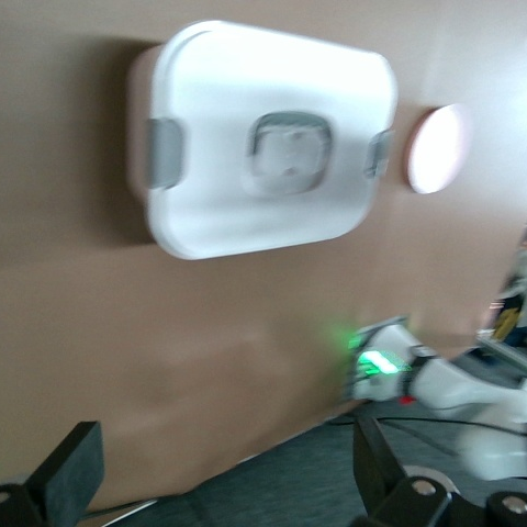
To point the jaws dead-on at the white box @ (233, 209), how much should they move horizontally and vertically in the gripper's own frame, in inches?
0.7 inches to the left and 4.0 inches up
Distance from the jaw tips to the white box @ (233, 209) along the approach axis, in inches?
13.0 inches
